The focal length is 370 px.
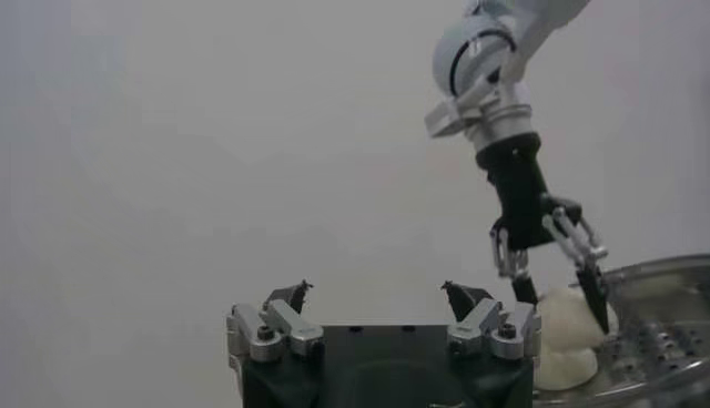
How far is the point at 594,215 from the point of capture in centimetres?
75.6

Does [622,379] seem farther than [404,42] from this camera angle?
No

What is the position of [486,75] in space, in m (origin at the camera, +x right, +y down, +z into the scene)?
(0.115, -0.117, 0.318)

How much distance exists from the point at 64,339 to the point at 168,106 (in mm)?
444

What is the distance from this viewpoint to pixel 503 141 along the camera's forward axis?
1.200ft

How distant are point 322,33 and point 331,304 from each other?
0.519 meters

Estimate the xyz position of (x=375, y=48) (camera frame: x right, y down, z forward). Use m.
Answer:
(0.041, -0.323, 0.730)

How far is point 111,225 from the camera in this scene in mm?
645

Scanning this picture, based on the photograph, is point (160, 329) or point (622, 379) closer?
point (622, 379)

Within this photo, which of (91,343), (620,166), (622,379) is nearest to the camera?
(622,379)

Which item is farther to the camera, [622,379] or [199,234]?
[199,234]

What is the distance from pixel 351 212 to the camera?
0.698m

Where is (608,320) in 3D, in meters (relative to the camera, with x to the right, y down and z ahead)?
(0.232, 0.101, 0.332)

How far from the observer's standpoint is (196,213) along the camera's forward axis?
0.663 meters

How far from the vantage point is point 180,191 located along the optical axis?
2.174ft

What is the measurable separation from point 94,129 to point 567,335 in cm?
78.2

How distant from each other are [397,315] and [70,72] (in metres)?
0.739

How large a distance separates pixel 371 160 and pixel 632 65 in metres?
0.681

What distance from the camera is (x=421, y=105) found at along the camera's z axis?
73.7cm

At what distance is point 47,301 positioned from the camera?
626mm

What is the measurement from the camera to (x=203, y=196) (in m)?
0.667

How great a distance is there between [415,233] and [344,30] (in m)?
0.423

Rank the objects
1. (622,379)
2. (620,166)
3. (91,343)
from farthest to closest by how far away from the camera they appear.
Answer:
(620,166), (91,343), (622,379)
